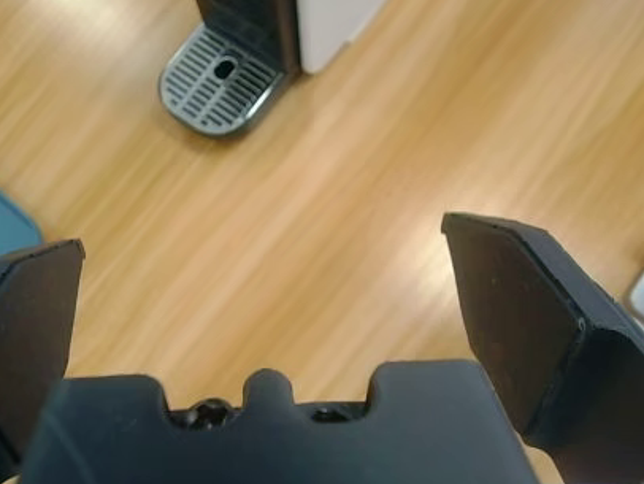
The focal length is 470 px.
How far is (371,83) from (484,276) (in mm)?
314

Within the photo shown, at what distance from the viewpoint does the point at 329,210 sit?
0.364 m

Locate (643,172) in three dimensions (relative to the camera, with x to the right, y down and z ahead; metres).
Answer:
(0.230, -0.049, 0.366)

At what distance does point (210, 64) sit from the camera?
36.9cm

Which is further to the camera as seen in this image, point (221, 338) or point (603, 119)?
point (603, 119)

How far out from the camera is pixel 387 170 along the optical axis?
371 millimetres

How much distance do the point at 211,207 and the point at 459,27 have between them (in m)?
0.245

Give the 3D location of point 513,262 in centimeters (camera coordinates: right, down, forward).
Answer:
(3.7, 0.4, 9.7)

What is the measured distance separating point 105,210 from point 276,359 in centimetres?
18.4

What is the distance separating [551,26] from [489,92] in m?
0.075

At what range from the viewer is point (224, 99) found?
1.190ft

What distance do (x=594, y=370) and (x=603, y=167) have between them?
33.8 centimetres

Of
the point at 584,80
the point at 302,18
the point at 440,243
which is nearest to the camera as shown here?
the point at 302,18

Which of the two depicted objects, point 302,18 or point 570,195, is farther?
point 570,195

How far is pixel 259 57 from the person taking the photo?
369mm

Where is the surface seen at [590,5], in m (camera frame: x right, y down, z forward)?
(0.210, -0.185, 0.403)

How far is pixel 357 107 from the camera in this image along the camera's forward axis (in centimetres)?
38.6

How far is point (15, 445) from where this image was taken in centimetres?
7.8

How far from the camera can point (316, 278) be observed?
1.150 feet

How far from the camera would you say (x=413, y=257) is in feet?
1.159

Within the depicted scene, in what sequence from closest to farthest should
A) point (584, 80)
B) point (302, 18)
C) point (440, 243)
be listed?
1. point (302, 18)
2. point (440, 243)
3. point (584, 80)

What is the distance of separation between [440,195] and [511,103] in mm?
92

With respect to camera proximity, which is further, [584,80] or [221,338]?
[584,80]
